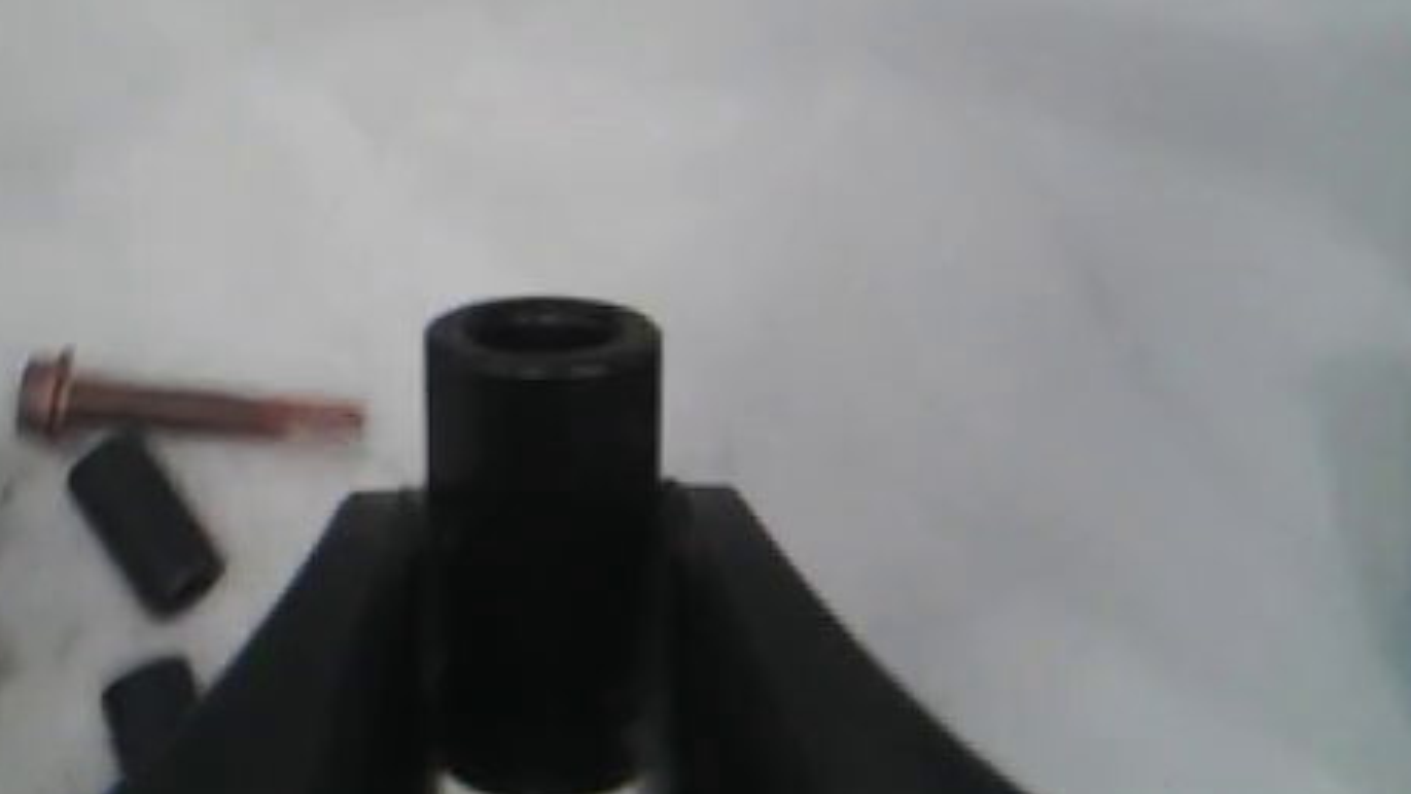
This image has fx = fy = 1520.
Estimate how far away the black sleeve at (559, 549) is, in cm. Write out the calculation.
True span ≈ 1.6 cm
Opposite edges: (433, 549), (659, 549)
Apparent span = 659 − 433 = 226 px
Distance = focal length × true span / apparent span = 1520 × 1.6 / 226 = 10.8 cm
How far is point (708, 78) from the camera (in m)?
0.54
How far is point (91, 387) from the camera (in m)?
0.37
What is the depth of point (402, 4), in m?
0.52
